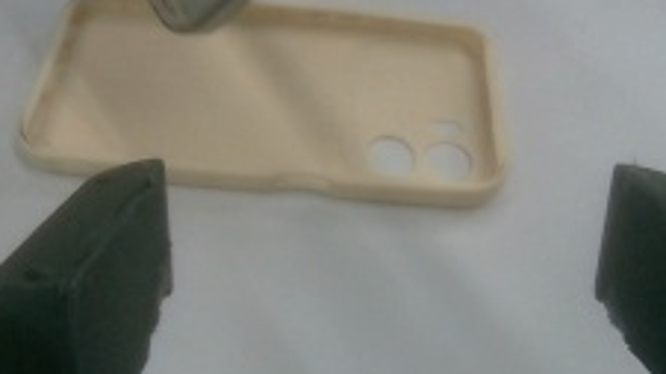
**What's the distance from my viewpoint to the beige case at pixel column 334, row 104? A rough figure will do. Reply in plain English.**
Roughly 240 mm from the viewpoint.

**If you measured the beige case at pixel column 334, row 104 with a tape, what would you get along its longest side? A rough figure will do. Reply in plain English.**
Roughly 167 mm at its longest.

